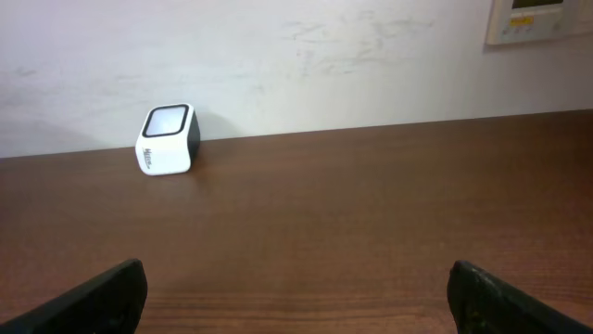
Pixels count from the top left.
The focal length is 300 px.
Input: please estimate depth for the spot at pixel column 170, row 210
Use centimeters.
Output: 43.3 centimeters
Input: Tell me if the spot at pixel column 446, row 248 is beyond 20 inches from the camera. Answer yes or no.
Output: no
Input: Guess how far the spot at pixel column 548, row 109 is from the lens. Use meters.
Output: 0.600 meters
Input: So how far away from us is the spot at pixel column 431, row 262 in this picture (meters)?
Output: 0.308 meters
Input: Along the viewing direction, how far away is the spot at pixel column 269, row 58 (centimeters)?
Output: 56.1 centimeters
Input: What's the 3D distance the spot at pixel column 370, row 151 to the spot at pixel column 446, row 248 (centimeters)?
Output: 23.9 centimeters
